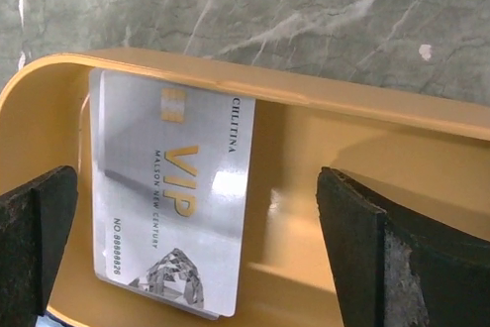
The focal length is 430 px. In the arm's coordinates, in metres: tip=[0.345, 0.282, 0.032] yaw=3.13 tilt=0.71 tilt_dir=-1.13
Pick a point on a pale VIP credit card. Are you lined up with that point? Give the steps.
Pale VIP credit card: at (171, 130)
Going straight down, the gripper lands at: (196, 179)
Gap right in the image: about -0.007 m
Gap up in the image: about 0.019 m
Image right, in the arm's axes = (cos(yaw), sin(yaw)) = (cos(3.13), sin(3.13)) = (-1.000, 0.012)
Image up, in the arm's axes = (-sin(yaw), cos(yaw)) = (-0.012, -1.000)
Move = gap right * image right + gap up * image up = -0.007 * (-1.000, 0.012) + 0.019 * (-0.012, -1.000) = (0.007, -0.019) m
Goal = tip + move = (0.345, 0.282) + (0.007, -0.019) = (0.352, 0.263) m
Distance to move = sqrt(0.007^2 + (-0.019)^2) = 0.02025 m
Lined up (within 0.02 m)? 0.02025 >= 0.02, so no
